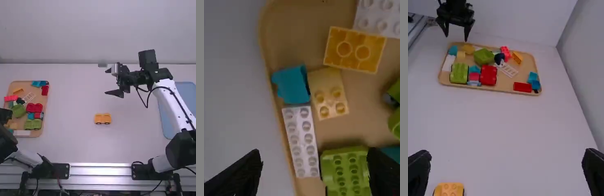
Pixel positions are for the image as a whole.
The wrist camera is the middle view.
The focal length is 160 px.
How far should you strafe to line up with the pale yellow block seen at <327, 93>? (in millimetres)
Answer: right by 13 mm
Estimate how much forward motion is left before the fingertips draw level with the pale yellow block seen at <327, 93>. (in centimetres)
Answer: 7.3 cm
